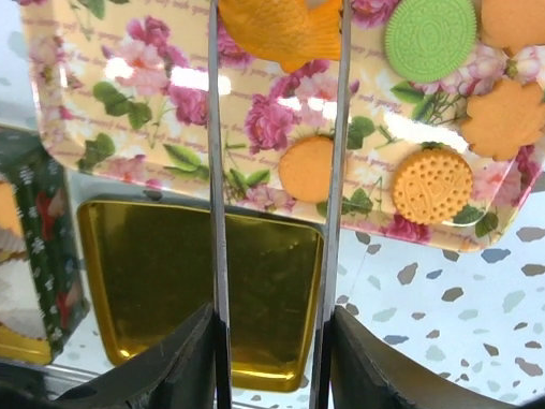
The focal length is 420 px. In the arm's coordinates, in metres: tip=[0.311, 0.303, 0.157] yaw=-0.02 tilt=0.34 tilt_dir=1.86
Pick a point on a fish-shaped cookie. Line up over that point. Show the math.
Fish-shaped cookie: pixel (279, 26)
Going straight down, the gripper lands at: (299, 180)
Offset right in the picture: about -0.007 m
Offset up in the picture: about 0.087 m
Picture right, in the arm's axes = (cos(yaw), sin(yaw)) = (cos(-0.02), sin(-0.02)) = (1.000, -0.020)
Picture up, in the arm's axes = (-sin(yaw), cos(yaw)) = (0.020, 1.000)
Move = offset right * picture right + offset up * picture up = -0.007 * (1.000, -0.020) + 0.087 * (0.020, 1.000) = (-0.005, 0.087) m
New position = tip + move = (0.311, 0.303) + (-0.005, 0.087) = (0.306, 0.390) m
Length of the move = sqrt((-0.005)^2 + 0.087^2) = 0.087 m
Already lined up (within 0.02 m)? 0.087 >= 0.02, so no
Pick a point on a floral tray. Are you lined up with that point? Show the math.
Floral tray: pixel (142, 107)
Going straight down, the gripper lands at: (299, 180)
Offset right in the picture: about -0.097 m
Offset up in the picture: about 0.041 m
Picture right, in the arm's axes = (cos(yaw), sin(yaw)) = (cos(-0.02), sin(-0.02)) = (1.000, -0.020)
Picture up, in the arm's axes = (-sin(yaw), cos(yaw)) = (0.020, 1.000)
Move = offset right * picture right + offset up * picture up = -0.097 * (1.000, -0.020) + 0.041 * (0.020, 1.000) = (-0.096, 0.043) m
New position = tip + move = (0.311, 0.303) + (-0.096, 0.043) = (0.215, 0.346) m
Length of the move = sqrt((-0.096)^2 + 0.043^2) = 0.105 m
Lined up (within 0.02 m)? 0.105 >= 0.02, so no
